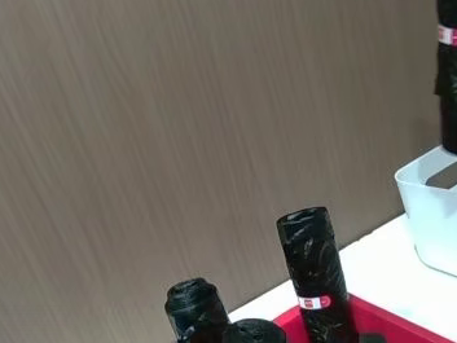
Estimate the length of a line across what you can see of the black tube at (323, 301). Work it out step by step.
True size ≈ 4.2 cm
Opposite edges: (301, 307), (347, 295)
Size in pixels = √((347 - 301)² + (307 - 295)²) = 48 px
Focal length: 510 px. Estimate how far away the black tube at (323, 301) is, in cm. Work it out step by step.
Distance = focal length × true size / size in pixels = 510 × 4.2 / 48 = 44.6 cm
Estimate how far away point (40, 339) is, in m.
0.537
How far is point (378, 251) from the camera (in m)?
0.665
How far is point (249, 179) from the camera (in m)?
0.617
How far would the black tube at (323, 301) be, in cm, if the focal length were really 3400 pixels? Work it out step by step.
Distance = focal length × true size / size in pixels = 3400 × 4.2 / 48 = 297.5 cm
